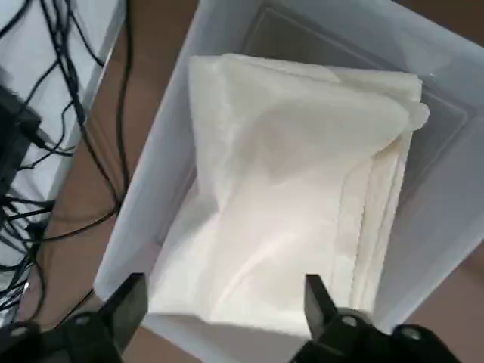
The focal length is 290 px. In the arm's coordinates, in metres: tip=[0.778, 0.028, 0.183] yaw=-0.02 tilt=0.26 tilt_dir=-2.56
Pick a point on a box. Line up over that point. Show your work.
Box: pixel (445, 189)
Spot straight below the gripper: (250, 234)
Gap right in the picture ≈ 0.153 m
Gap up in the picture ≈ 0.021 m
Picture right, in the arm's axes = (cos(yaw), sin(yaw)) = (cos(-0.02), sin(-0.02)) = (1.000, -0.020)
Picture up, in the arm's axes = (-sin(yaw), cos(yaw)) = (0.020, 1.000)
Move = gap right * picture right + gap up * picture up = 0.153 * (1.000, -0.020) + 0.021 * (0.020, 1.000) = (0.153, 0.018) m
Target = tip + move = (0.778, 0.028) + (0.153, 0.018) = (0.931, 0.046) m
Distance to move = sqrt(0.153^2 + 0.018^2) = 0.154 m
Lined up before the move (within 0.02 m)? 0.154 >= 0.02, so no
